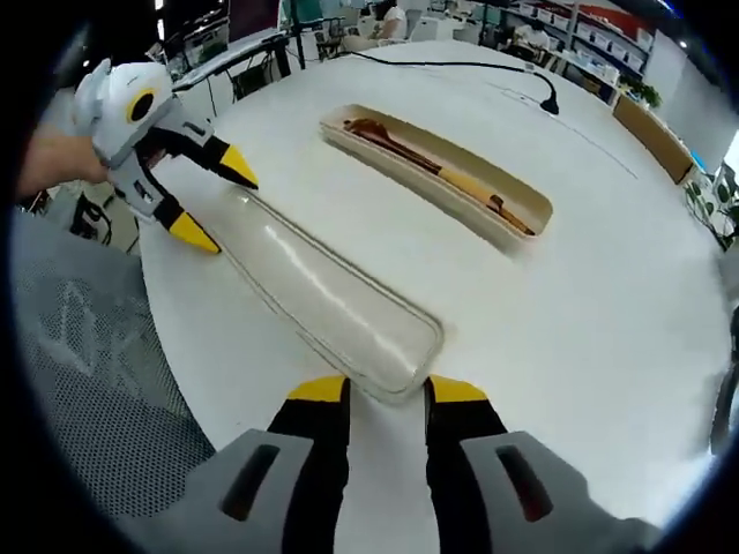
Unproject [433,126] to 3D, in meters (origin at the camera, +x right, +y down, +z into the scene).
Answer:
(0.058, -0.163, 0.238)

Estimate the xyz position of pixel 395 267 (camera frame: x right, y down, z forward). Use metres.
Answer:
(0.009, -0.002, 0.157)

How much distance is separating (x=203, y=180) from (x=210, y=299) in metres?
0.182

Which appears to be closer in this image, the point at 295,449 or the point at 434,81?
the point at 295,449

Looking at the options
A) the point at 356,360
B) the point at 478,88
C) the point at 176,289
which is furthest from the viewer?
the point at 478,88

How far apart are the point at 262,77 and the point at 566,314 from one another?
2.469 metres

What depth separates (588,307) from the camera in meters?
0.130

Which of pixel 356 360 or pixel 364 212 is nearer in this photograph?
pixel 356 360

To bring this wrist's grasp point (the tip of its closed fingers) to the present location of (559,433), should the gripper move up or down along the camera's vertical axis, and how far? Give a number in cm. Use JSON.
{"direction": "down", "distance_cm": 4.6}

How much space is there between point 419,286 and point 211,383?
160mm

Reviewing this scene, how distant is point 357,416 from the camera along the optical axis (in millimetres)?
116

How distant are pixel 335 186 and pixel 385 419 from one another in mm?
178

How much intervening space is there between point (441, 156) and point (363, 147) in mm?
70

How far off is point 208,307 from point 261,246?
0.066m

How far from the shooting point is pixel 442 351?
0.130 meters

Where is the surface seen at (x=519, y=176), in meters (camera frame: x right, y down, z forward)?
(0.130, -0.090, 0.194)

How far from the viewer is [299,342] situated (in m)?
0.138

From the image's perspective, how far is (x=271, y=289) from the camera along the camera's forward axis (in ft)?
0.513

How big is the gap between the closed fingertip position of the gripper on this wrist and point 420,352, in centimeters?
1.4

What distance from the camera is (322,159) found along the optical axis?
217 millimetres

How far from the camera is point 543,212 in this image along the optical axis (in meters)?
0.150

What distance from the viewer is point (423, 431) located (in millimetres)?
110

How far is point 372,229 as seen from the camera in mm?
172

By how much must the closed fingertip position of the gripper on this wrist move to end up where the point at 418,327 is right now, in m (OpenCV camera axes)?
(0.010, -0.022, 0.010)

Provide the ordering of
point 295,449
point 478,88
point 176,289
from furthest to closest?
point 478,88 → point 176,289 → point 295,449

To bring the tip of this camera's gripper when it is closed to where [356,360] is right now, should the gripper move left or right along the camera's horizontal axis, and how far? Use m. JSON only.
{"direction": "left", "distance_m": 0.026}

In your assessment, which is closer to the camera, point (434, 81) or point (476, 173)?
point (476, 173)
